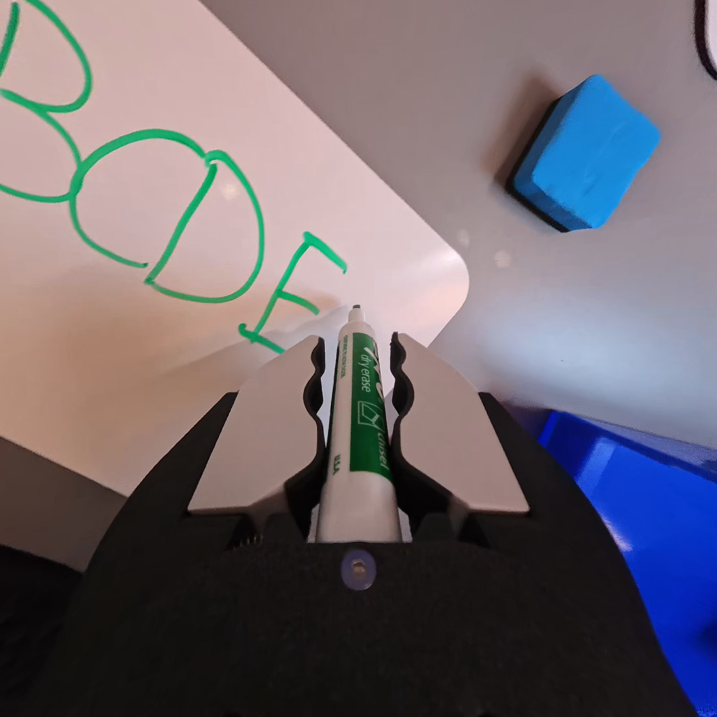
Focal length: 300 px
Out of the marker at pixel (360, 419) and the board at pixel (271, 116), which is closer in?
marker
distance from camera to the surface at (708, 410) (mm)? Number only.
219
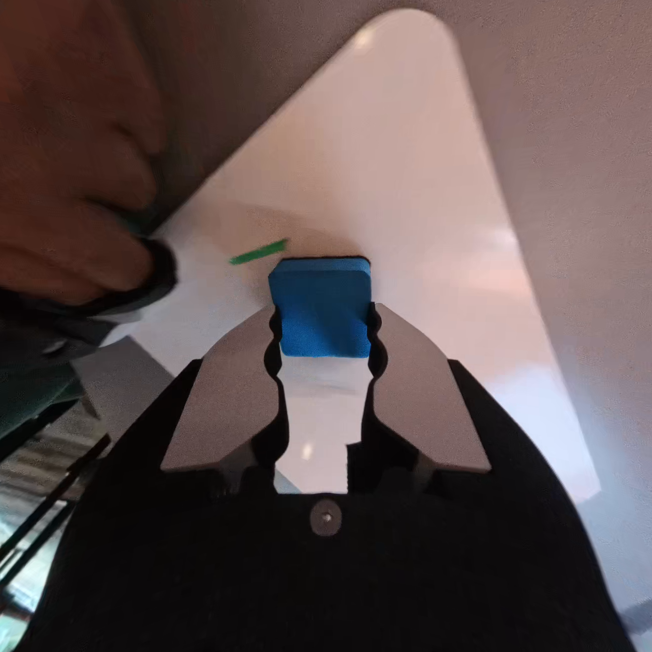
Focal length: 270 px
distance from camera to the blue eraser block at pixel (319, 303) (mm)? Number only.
133
